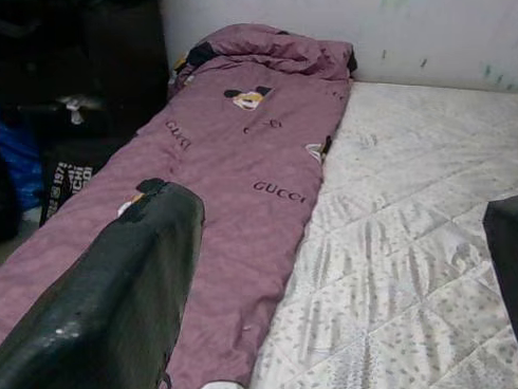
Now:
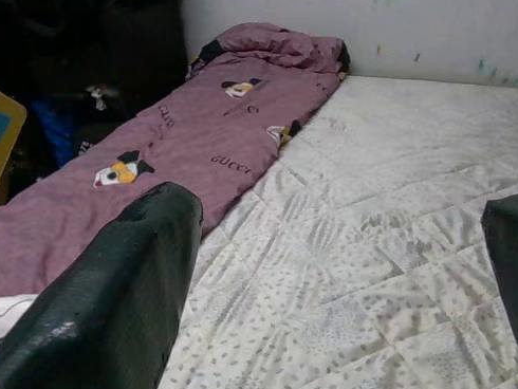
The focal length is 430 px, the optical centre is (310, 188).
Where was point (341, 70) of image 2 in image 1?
[350, 76]
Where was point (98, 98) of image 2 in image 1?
[75, 111]
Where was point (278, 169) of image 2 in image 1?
[329, 194]
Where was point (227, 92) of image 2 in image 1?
[236, 103]
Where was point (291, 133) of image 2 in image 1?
[325, 150]
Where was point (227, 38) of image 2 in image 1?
[221, 40]
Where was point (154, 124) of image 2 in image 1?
[165, 144]
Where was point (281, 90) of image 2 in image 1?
[297, 100]
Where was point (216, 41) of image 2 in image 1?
[206, 44]
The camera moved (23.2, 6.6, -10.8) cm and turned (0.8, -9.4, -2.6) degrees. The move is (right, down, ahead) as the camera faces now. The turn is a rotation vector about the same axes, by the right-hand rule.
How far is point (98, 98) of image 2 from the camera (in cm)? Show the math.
Same point in image 1: (75, 111)
Lens distortion: small
Corrected for the turn = (75, 111) rotated by (-0.8, 9.4, 2.6) degrees = (163, 114)
Disparity in x = 163 − 98 = 65 px
Pixels from centre = 163 − 310 = -147 px
Depth = (focal length × move right − pixels from centre × move ahead) / disparity = (430 × 23.2 − (-147) × (-10.8)) / 65 = (9976 − 1587.6) / 65 = 8388.4 / 65 = 129.1 cm
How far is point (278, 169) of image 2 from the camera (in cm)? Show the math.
Same point in image 1: (329, 194)
Lens distortion: small
Corrected for the turn = (329, 194) rotated by (-0.8, 9.4, 2.6) degrees = (400, 203)
Disparity in x = 400 − 278 = 122 px
Pixels from centre = 400 − 310 = 90 px
Depth = (focal length × move right − pixels from centre × move ahead) / disparity = (430 × 23.2 − 90 × (-10.8)) / 122 = (9976 − (-972)) / 122 = 10948 / 122 = 89.7 cm
